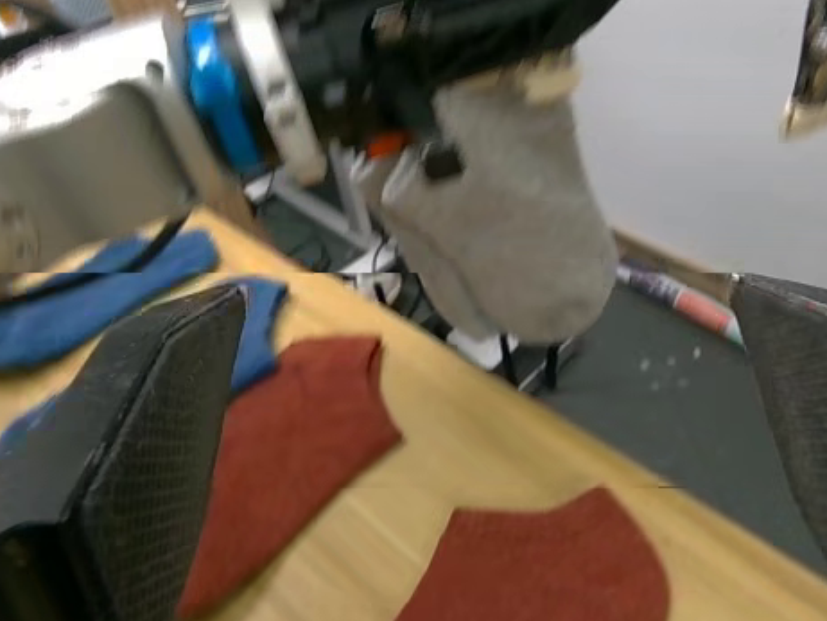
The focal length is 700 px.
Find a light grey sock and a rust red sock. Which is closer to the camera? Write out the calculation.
Light grey sock: at (438, 288), depth ~ 39.1 cm
Rust red sock: at (565, 580), depth ~ 31.2 cm
Compare the depths: 31.2 < 39.1
Closer to the camera: rust red sock
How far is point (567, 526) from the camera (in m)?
0.331
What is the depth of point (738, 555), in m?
0.311
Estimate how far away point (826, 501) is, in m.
0.081
